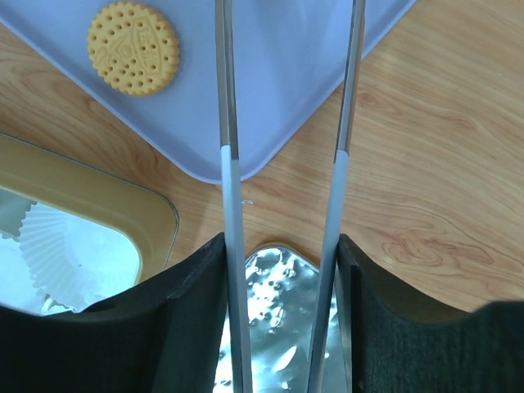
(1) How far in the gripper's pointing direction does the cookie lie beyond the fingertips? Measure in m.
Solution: 0.104
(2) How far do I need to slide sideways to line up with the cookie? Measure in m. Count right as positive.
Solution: -0.083
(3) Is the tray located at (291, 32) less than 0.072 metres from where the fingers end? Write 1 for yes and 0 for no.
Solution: 0
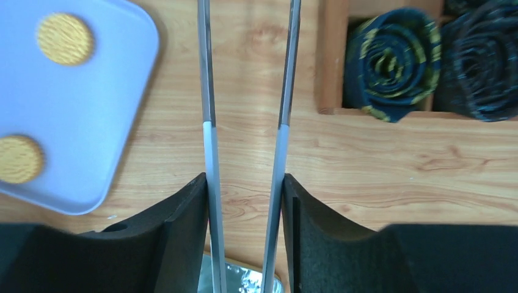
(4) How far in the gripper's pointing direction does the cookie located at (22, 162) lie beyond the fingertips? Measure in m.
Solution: 0.073
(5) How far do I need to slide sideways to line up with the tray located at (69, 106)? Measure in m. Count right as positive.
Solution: -0.185
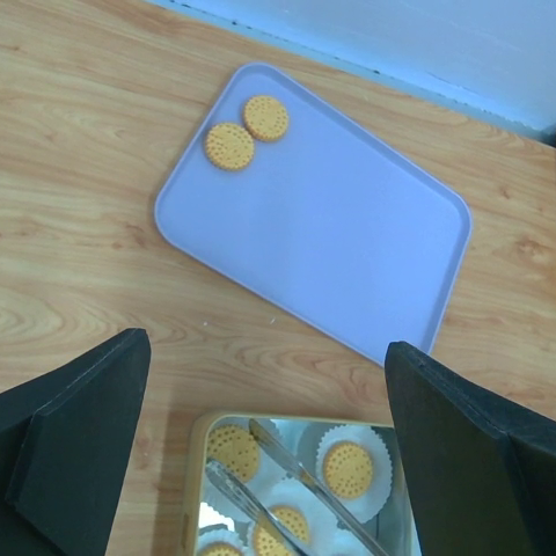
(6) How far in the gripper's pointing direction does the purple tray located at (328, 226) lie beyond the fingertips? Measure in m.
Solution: 0.289
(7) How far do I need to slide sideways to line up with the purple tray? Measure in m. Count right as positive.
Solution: 0.057
